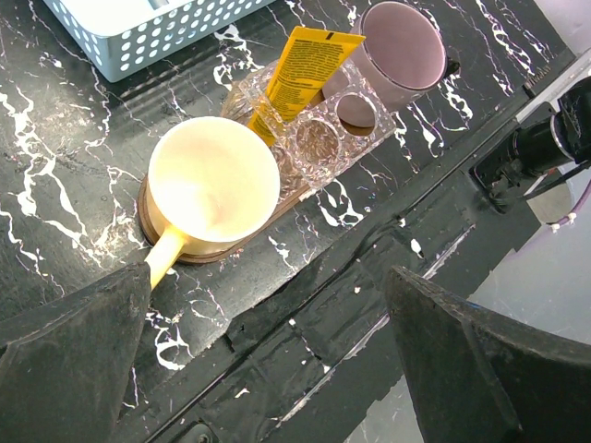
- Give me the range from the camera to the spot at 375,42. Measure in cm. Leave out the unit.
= 39.8
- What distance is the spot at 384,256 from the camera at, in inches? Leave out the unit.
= 17.1
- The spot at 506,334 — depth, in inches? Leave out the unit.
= 3.3
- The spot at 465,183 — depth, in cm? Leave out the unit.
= 50.3
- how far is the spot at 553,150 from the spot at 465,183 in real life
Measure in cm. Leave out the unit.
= 10.0
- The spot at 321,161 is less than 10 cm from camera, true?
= No
